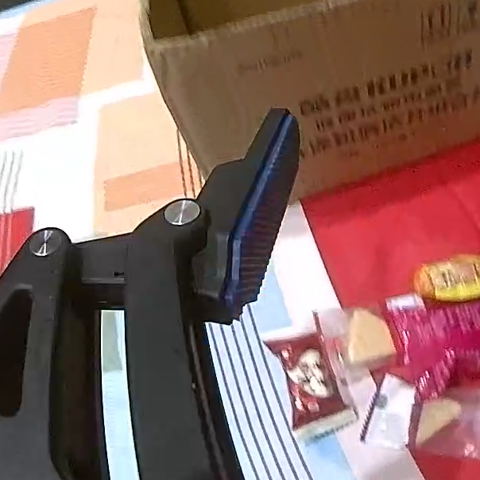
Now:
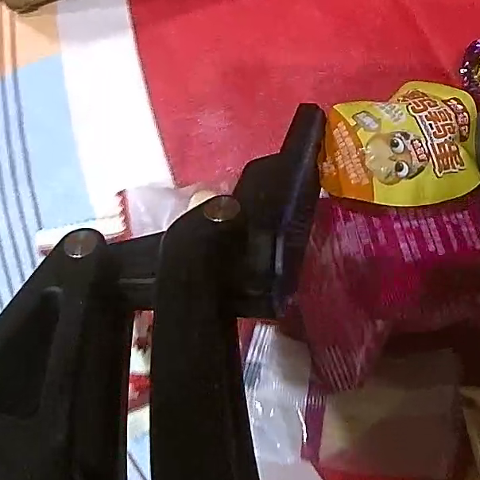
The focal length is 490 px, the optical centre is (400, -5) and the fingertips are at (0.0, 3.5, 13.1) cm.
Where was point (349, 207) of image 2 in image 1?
[435, 306]
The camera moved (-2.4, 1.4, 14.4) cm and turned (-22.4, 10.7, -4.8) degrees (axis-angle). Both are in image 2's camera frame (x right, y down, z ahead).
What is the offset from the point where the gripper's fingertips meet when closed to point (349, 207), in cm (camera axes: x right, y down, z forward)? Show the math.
Same point in image 1: (435, 306)
Lens distortion: too large to triangulate
Depth ≈ 11.5 cm
Right of the camera ≈ -1.3 cm
Down from the camera ≈ 5.3 cm
From the fingertips = (right, down, depth) − fingertips = (-1.3, 5.3, 11.5) − (0.0, 3.5, 13.1) = (-1.3, 1.8, -1.6) cm
Between the fingers? maybe
